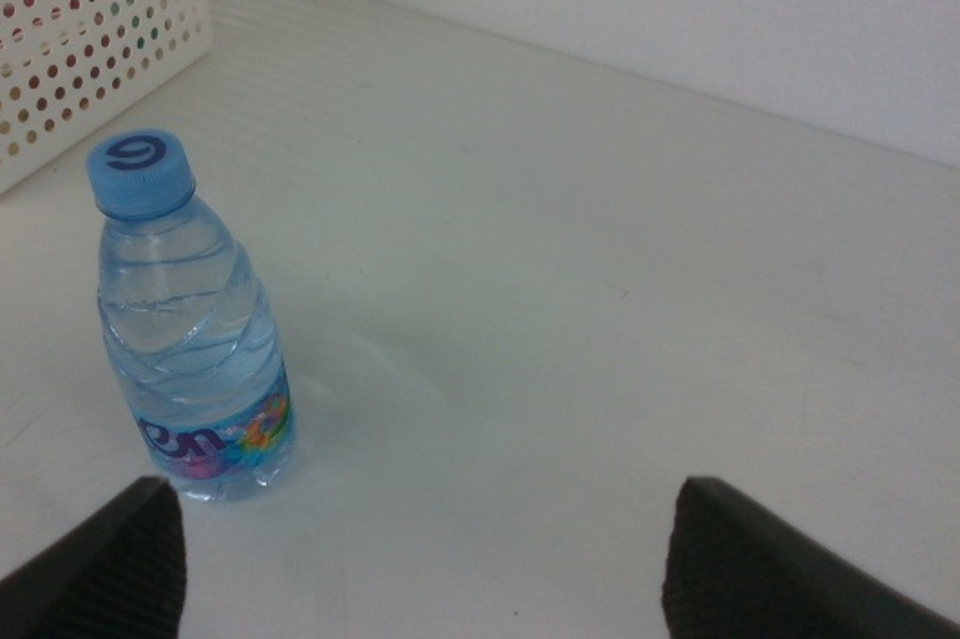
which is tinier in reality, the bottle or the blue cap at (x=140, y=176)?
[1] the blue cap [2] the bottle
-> [1] the blue cap
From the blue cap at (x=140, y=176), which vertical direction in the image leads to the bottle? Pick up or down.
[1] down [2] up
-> [1] down
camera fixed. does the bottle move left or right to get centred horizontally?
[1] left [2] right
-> [2] right
